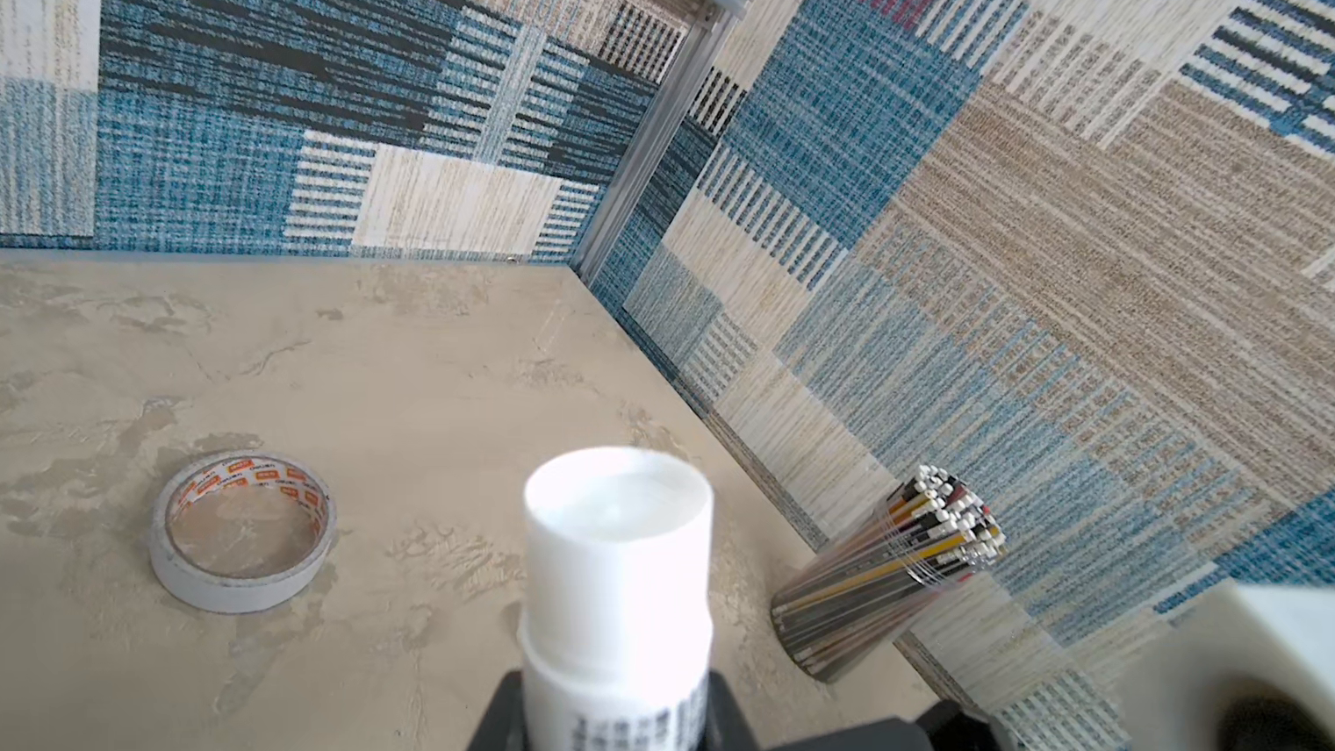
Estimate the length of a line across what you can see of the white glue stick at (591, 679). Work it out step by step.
Actual span ≈ 2.2 cm
Edge pixels: (524, 679), (704, 681)
Span in the image = sqrt((704 - 524)^2 + (681 - 679)^2) = 180 px
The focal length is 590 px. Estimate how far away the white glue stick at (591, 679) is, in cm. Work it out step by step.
Distance from the camera = focal length * actual span / span in the image = 590 * 2.2 / 180 = 7.2 cm
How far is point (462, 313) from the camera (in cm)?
62.8
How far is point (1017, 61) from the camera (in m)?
0.543
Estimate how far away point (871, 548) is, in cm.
47.8
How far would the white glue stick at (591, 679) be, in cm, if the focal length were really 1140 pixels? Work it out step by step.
Distance from the camera = focal length * actual span / span in the image = 1140 * 2.2 / 180 = 13.9 cm
